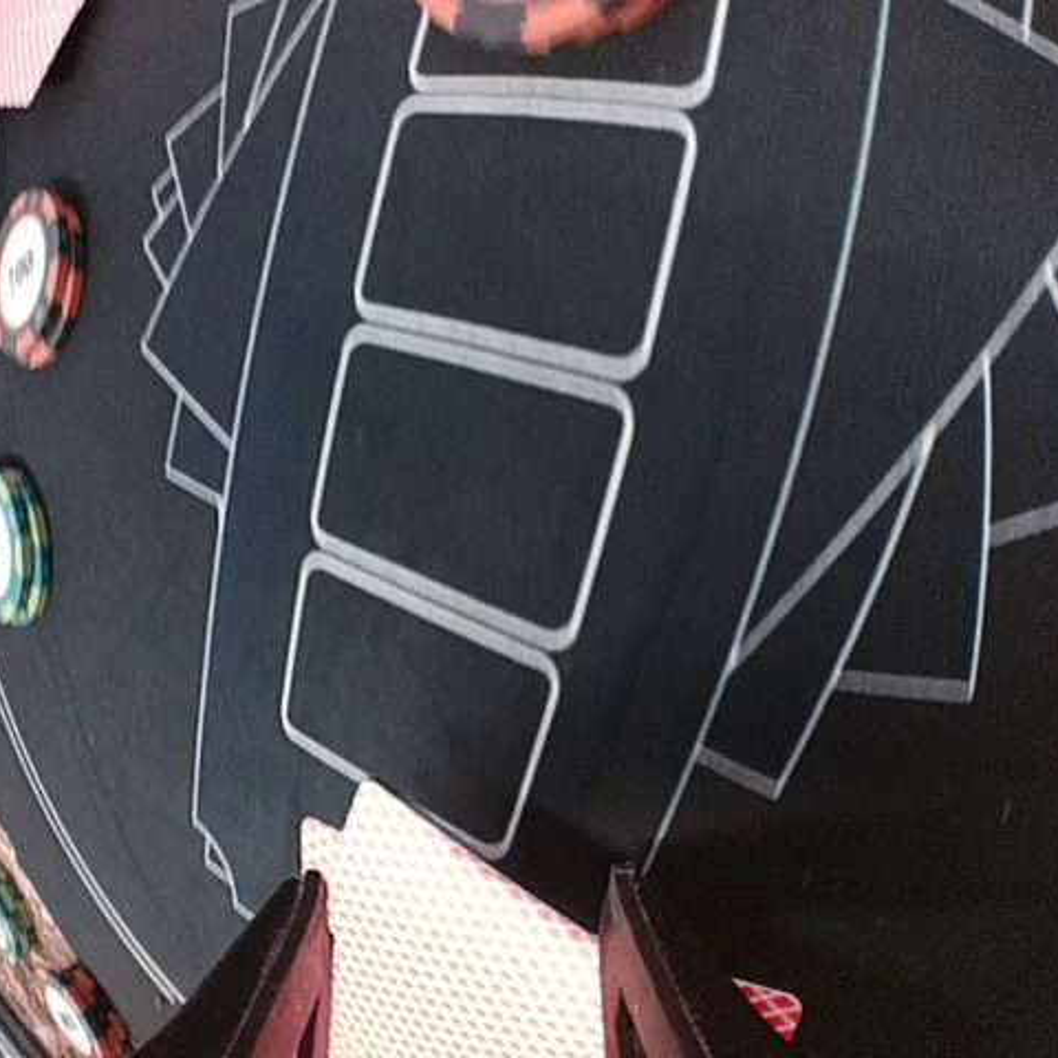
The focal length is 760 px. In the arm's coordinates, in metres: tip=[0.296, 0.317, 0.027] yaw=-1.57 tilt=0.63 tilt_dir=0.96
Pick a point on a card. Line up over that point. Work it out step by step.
Card: pixel (441, 948)
Where the gripper would land: (508, 874)
Gap right in the image: about -0.011 m
Gap up in the image: about -0.018 m
Image right, in the arm's axes = (cos(yaw), sin(yaw)) = (cos(-1.57), sin(-1.57)) = (0.001, -1.000)
Image up, in the arm's axes = (-sin(yaw), cos(yaw)) = (1.000, 0.001)
Move = gap right * image right + gap up * image up = -0.011 * (0.001, -1.000) + (-0.018) * (1.000, 0.001) = (-0.018, 0.011) m
New position = tip + move = (0.296, 0.317) + (-0.018, 0.011) = (0.278, 0.328) m
Distance to move = sqrt((-0.018)^2 + 0.011^2) = 0.021 m
Lined up to begin with (within 0.02 m)? 0.021 >= 0.02, so no
